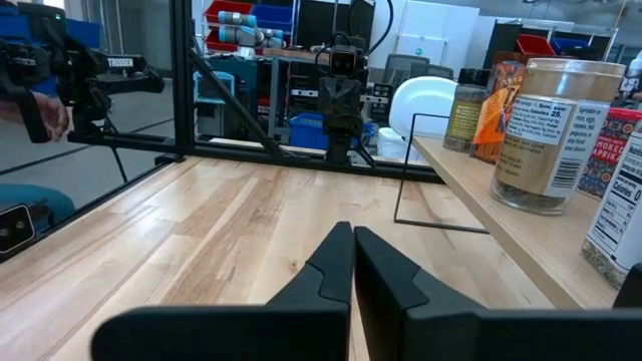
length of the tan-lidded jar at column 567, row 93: 10.9 centimeters
